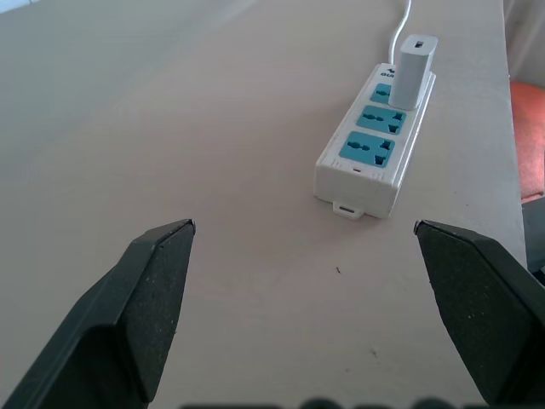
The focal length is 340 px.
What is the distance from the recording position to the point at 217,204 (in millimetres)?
254

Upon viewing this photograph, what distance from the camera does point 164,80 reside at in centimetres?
38.6

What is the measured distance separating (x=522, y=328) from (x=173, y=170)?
0.850ft

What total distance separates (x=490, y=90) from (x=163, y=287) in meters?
0.40

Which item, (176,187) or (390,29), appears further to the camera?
(390,29)

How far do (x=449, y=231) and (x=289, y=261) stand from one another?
14.1 cm

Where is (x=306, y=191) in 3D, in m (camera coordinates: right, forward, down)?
(0.026, 0.261, -0.011)

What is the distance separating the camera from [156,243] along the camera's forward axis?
0.257 ft

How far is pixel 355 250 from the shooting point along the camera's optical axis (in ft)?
0.74

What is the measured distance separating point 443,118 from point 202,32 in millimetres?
345

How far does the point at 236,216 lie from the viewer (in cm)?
24.6

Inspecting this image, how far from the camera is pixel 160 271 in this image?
0.249ft

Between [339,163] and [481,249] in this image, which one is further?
[339,163]

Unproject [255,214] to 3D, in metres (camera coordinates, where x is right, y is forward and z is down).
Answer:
(-0.012, 0.247, 0.006)

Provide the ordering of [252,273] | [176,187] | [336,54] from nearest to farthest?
[252,273]
[176,187]
[336,54]

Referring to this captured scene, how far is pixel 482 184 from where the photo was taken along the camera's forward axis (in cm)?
26.4

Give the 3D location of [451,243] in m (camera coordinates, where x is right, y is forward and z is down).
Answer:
(0.045, 0.085, 0.010)

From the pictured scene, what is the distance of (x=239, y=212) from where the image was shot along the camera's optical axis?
0.25m

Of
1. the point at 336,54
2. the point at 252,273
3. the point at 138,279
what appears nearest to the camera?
the point at 138,279

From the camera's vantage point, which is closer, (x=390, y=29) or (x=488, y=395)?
(x=488, y=395)

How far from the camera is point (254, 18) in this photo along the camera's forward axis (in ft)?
1.65

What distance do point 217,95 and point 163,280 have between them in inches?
12.36

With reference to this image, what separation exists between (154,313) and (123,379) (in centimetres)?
1.3
